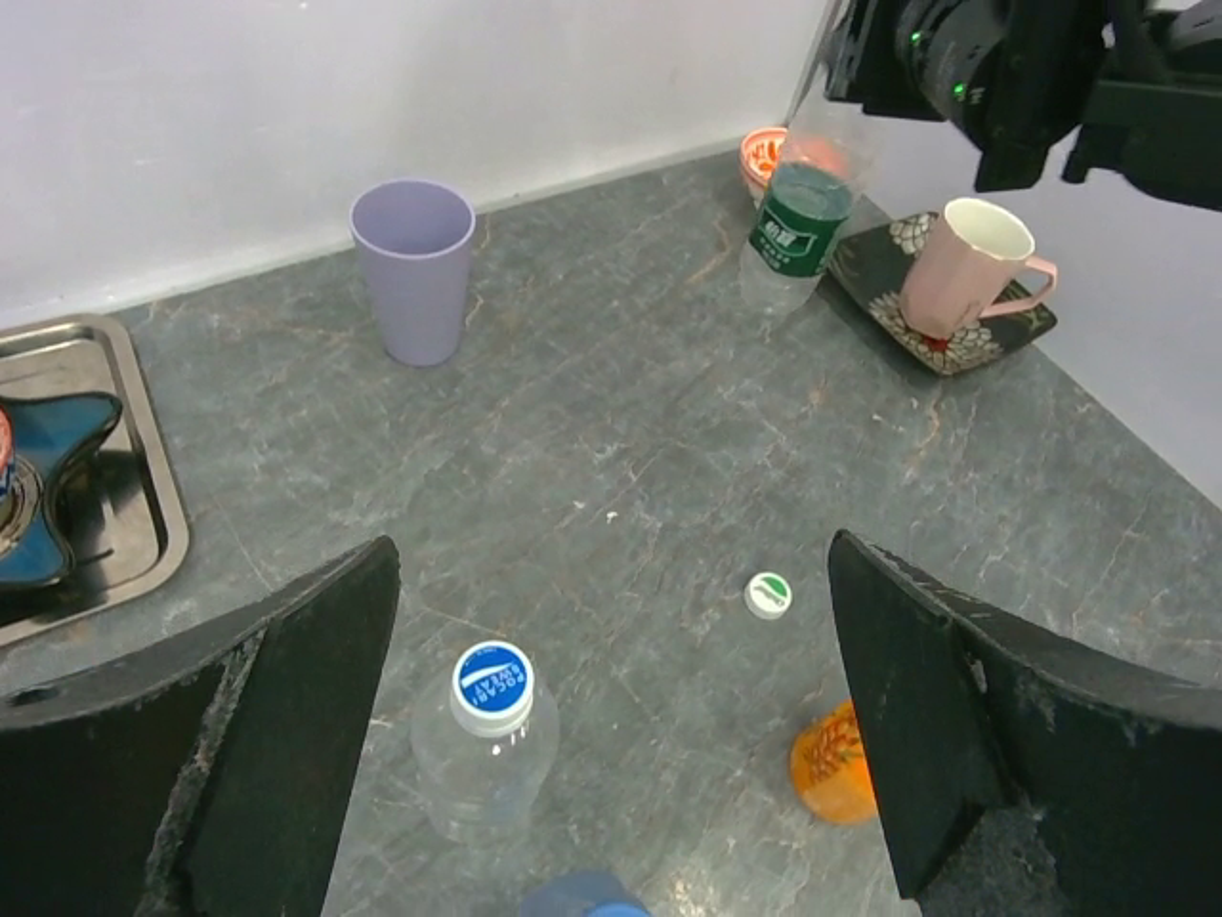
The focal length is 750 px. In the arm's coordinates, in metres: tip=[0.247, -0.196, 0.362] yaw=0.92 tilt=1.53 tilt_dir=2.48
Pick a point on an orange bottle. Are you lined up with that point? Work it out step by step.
Orange bottle: pixel (829, 772)
Where the gripper would land if lowered vertically: (525, 860)
Offset right in the picture ≈ 0.170 m
Offset up in the picture ≈ 0.040 m
Picture right, in the arm's axes = (cos(yaw), sin(yaw)) = (cos(0.92), sin(0.92)) = (0.606, 0.796)
Picture up, in the arm's axes = (-sin(yaw), cos(yaw)) = (-0.796, 0.606)
Move = offset right × picture right + offset up × picture up = 0.170 × (0.606, 0.796) + 0.040 × (-0.796, 0.606) = (0.071, 0.160) m
Goal = tip + move = (0.247, -0.196) + (0.071, 0.160) = (0.318, -0.036) m
Length of the move = √(0.071² + 0.160²) = 0.175 m
Lined up (within 0.02 m)? 0.175 ≥ 0.02, so no
